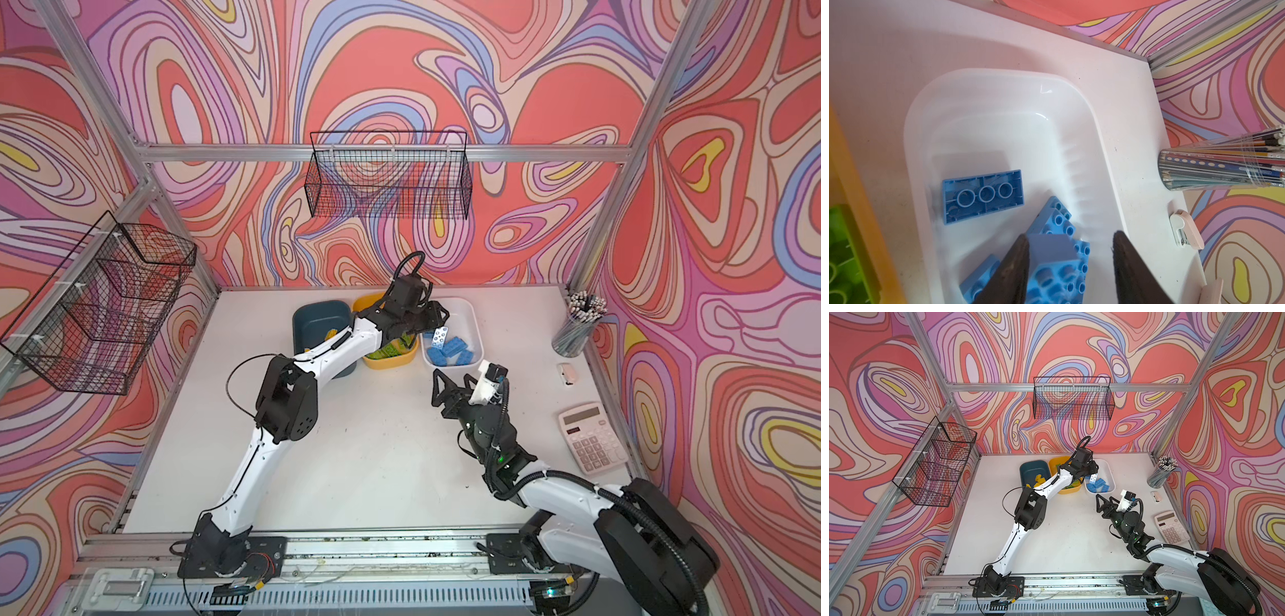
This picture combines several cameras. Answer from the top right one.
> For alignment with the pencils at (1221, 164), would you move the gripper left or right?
right
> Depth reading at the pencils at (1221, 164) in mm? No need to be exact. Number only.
313
